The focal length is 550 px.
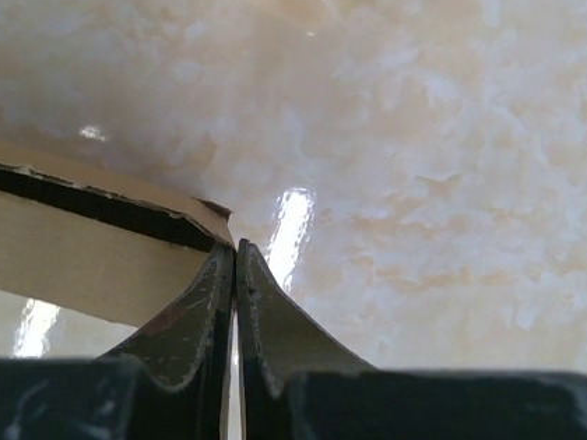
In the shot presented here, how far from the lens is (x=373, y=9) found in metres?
0.30

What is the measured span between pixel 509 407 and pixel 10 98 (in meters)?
0.29

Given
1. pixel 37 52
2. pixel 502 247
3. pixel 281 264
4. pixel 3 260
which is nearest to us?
pixel 3 260

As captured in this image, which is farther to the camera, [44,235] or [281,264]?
[281,264]

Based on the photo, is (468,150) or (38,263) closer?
(38,263)

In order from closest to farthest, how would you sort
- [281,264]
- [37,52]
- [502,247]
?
[37,52] → [281,264] → [502,247]

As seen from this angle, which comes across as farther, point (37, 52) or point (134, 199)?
point (37, 52)

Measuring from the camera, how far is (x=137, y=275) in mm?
158

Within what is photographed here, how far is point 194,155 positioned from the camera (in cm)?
29.2

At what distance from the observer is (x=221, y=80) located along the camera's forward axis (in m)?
0.29

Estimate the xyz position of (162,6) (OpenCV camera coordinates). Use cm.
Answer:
(-6.9, -11.2, 27.6)

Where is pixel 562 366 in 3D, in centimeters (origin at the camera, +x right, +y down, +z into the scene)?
(16.8, 9.1, 36.2)

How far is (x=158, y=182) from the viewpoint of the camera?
0.949 ft

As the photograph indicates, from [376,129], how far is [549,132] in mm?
110

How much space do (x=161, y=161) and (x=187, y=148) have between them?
16 mm

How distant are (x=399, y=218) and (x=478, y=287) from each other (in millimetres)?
67

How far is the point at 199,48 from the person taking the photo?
28.4 cm

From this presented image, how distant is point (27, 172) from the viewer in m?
0.17

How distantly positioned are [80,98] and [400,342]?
0.749ft

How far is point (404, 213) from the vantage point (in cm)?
32.4

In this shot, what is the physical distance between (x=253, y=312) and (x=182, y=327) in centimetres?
1.3

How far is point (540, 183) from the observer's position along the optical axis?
13.42 inches

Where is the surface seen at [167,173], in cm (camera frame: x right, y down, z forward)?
(-6.8, -2.5, 29.0)
